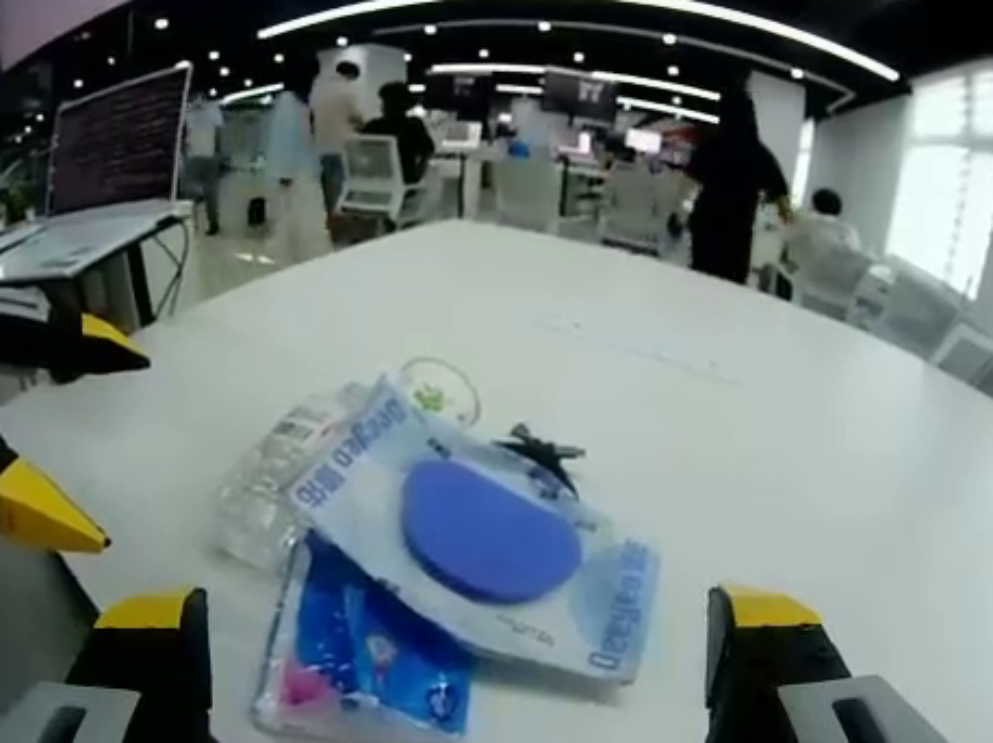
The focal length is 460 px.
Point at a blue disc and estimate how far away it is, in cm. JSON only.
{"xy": [486, 533], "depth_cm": 24.5}
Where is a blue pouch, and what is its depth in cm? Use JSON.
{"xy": [360, 653], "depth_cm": 17.7}
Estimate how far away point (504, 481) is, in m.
0.286
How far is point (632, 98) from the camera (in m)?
4.602
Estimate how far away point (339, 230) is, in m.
3.172
